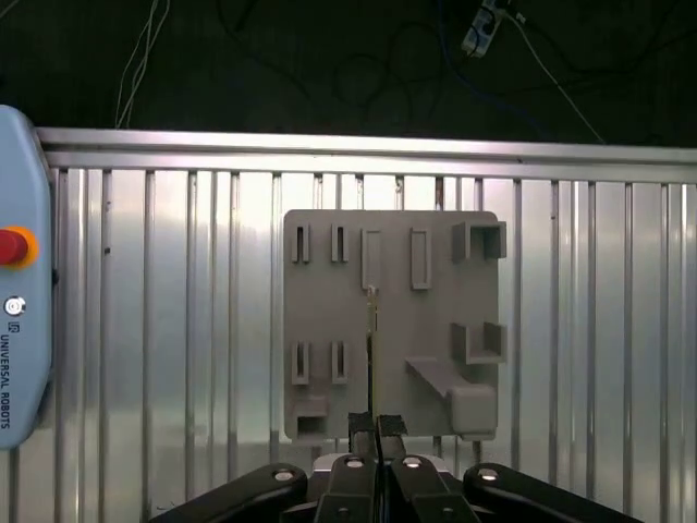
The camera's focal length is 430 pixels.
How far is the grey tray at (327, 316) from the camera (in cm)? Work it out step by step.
Real span ≈ 20.3 cm
Opposite edges: (282, 332), (505, 335)
Span in pixels = sqrt((505 - 282)^2 + (335 - 332)^2) = 223 px
Depth = focal length * real span / span in pixels = 430 * 20.3 / 223 = 39.1 cm
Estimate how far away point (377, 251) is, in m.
0.404
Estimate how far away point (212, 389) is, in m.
0.409
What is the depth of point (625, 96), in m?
1.335
